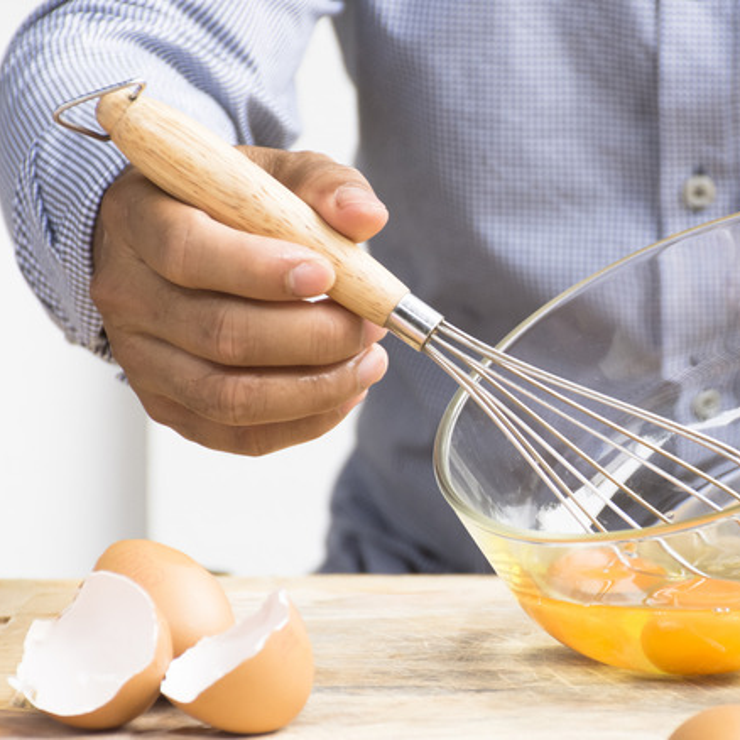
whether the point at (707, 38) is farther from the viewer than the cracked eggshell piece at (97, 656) Yes
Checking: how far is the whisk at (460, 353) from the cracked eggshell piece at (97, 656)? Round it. 15 centimetres
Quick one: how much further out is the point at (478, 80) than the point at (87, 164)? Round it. 15 centimetres
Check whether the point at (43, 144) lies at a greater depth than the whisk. Yes
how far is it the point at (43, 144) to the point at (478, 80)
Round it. 21 centimetres
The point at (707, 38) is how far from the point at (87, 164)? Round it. 28 centimetres
